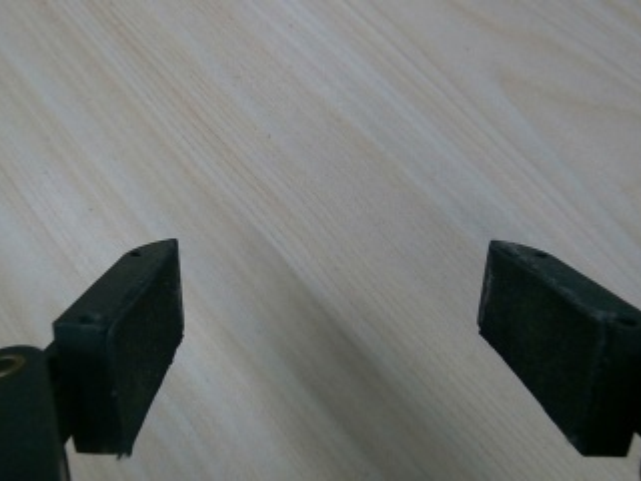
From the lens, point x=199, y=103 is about 16.2 centimetres away.
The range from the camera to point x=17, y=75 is 16.6 centimetres.
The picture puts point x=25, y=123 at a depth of 16.1 centimetres.
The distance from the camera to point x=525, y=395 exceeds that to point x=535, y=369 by 5.4 centimetres.
